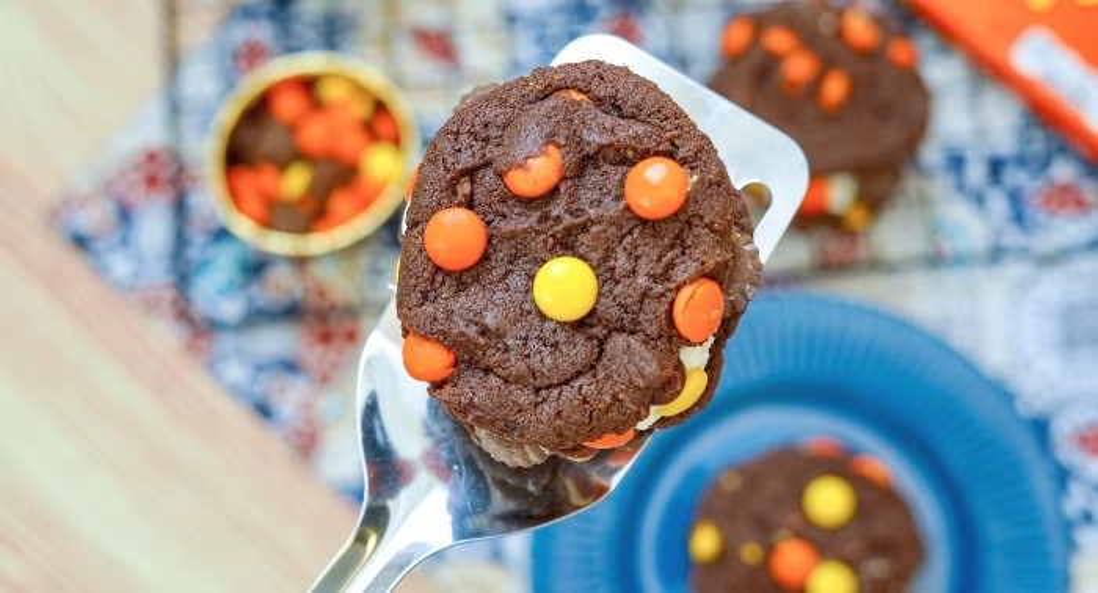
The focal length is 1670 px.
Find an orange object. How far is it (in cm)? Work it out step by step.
Pixel: (698, 309)
Opposite edges: (689, 339), (708, 278)
Span in pixels = sqrt((708 - 689)^2 + (339 - 278)^2) = 64 px
True span ≈ 1.2 cm
Depth = focal length * true span / span in pixels = 1670 * 1.2 / 64 = 31.3 cm
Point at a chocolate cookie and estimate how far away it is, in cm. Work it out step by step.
Pixel: (570, 262)
Opposite edges: (541, 460), (601, 65)
Span in pixels = sqrt((601 - 541)^2 + (460 - 65)^2) = 400 px
True span ≈ 7.4 cm
Depth = focal length * true span / span in pixels = 1670 * 7.4 / 400 = 30.9 cm
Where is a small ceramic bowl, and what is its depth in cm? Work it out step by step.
Pixel: (311, 154)
Opposite edges: (223, 218), (397, 90)
Span in pixels = sqrt((397 - 223)^2 + (218 - 90)^2) = 216 px
True span ≈ 6.2 cm
Depth = focal length * true span / span in pixels = 1670 * 6.2 / 216 = 47.9 cm
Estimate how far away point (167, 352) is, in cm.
48.2
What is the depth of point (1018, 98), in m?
0.486
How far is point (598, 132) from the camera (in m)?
0.310
